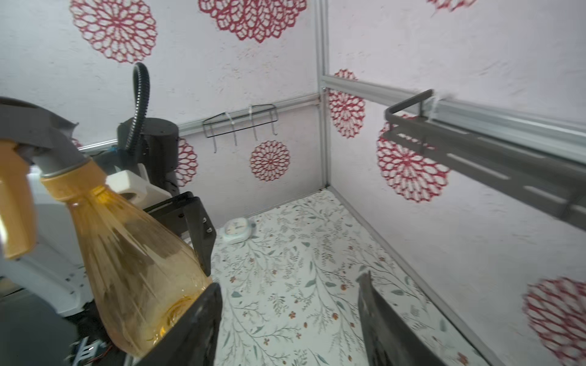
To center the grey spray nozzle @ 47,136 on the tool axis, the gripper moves 155 millimetres to the left and 53 millimetres up.
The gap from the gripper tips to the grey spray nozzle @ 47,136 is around 175 millimetres.
